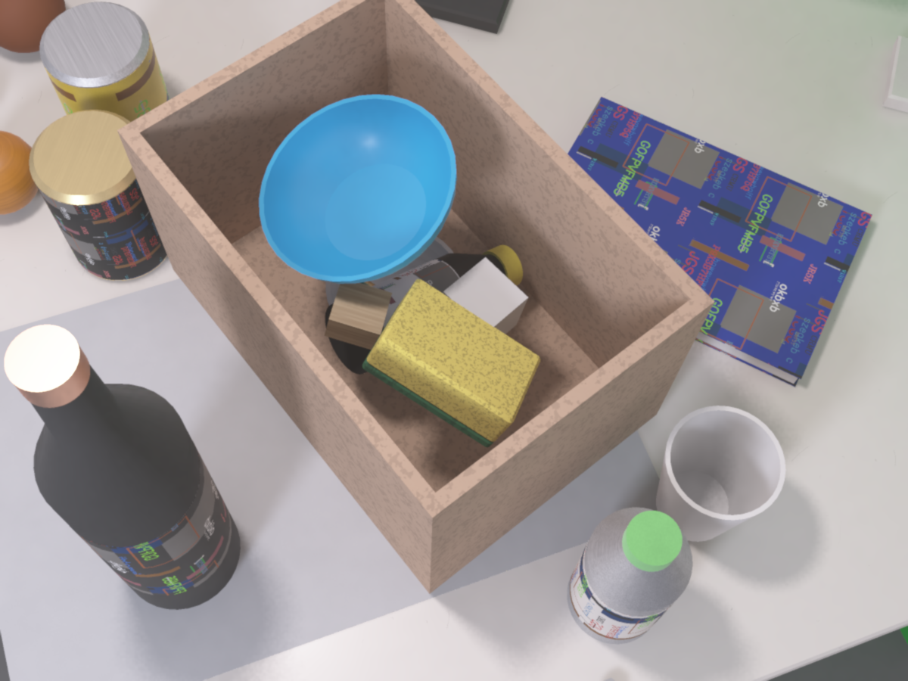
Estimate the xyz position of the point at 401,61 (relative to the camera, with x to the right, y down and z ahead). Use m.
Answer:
(-0.035, -0.188, 0.765)

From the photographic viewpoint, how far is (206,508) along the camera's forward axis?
62.2 cm

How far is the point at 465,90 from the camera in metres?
0.71

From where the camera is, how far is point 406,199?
69.8 centimetres

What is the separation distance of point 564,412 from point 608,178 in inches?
11.85

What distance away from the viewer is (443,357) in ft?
2.09

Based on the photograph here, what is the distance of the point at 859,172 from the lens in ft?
2.88

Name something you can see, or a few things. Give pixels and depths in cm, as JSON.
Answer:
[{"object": "cup", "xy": [719, 471], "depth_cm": 75.2}, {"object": "block", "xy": [358, 314], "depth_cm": 66.9}]

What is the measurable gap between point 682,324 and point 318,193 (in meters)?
0.24

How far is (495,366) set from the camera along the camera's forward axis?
2.132ft

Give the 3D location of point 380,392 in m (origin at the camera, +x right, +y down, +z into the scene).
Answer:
(-0.051, 0.036, 0.782)

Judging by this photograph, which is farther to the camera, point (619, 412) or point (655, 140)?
point (655, 140)

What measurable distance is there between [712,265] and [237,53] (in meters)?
0.41

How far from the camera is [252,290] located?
62.6 centimetres

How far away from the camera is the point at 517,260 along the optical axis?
2.513 feet

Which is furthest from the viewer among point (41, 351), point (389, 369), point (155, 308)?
point (155, 308)

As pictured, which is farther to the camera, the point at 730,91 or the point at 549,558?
the point at 730,91

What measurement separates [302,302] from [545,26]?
31.8 centimetres
